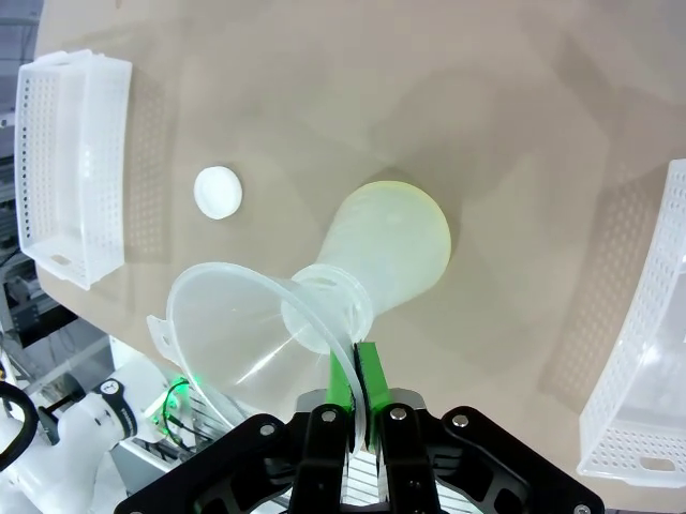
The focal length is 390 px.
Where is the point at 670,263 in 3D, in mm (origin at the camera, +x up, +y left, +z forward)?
(-1, -239, 212)

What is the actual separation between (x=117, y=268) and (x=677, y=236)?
0.608 m

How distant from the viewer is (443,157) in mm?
305

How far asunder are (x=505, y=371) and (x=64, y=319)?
2.451 metres

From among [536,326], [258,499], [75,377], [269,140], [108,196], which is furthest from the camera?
[75,377]

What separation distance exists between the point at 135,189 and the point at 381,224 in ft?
1.103

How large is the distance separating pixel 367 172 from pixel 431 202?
6.4 centimetres

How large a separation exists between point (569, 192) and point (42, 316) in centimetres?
251.1

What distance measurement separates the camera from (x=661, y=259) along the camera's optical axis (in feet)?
0.759

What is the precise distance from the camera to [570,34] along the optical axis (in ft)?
0.778

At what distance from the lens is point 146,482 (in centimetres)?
83.0

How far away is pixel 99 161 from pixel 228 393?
0.359 m

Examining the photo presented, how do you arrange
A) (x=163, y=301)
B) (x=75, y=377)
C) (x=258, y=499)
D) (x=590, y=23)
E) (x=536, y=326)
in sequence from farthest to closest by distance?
(x=75, y=377)
(x=163, y=301)
(x=536, y=326)
(x=590, y=23)
(x=258, y=499)

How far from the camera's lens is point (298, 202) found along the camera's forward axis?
0.359 m

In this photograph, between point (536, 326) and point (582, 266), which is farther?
point (536, 326)

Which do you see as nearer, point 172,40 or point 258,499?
point 258,499

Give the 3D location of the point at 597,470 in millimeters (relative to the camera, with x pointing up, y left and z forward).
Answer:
(-185, -224, 255)

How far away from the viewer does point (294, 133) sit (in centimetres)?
34.0

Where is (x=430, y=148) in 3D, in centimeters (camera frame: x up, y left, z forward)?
(9.5, -7.0, 30.6)

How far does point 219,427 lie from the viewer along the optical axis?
72.0cm

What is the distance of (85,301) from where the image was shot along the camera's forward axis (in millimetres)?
541

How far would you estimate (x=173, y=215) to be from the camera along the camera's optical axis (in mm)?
417

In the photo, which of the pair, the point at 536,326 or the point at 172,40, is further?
the point at 172,40
